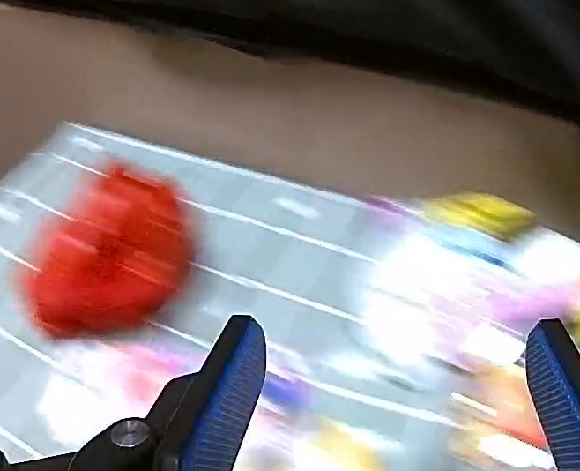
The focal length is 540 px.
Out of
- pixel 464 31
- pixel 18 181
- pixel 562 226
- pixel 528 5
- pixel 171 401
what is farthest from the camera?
pixel 18 181

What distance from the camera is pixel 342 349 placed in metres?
0.274

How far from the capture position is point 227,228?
1.140 feet

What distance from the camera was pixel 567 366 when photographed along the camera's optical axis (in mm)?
91

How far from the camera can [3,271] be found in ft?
1.007

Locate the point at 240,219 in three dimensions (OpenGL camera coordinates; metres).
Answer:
(-0.033, 0.010, -0.354)

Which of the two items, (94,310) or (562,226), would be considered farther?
(562,226)

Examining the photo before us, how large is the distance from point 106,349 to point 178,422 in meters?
0.202

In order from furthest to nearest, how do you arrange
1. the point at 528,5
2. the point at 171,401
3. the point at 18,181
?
the point at 18,181 > the point at 528,5 > the point at 171,401

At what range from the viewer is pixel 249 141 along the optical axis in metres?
0.392

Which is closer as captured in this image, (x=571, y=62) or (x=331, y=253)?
(x=571, y=62)

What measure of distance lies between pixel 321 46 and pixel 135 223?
0.536ft

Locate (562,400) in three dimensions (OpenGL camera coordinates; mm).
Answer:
(48, -31, -86)

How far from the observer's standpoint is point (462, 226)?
28.9 centimetres

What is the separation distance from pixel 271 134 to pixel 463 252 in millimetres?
168

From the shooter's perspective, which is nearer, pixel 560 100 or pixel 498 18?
pixel 498 18

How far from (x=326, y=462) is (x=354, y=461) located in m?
0.012

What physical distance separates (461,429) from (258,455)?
94 millimetres

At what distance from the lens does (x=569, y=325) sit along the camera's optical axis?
0.845 feet

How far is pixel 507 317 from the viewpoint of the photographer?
259mm

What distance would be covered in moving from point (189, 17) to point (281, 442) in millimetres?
272

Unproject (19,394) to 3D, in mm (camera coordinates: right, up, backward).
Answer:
(-139, -81, -243)

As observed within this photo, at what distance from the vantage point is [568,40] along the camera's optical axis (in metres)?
0.239
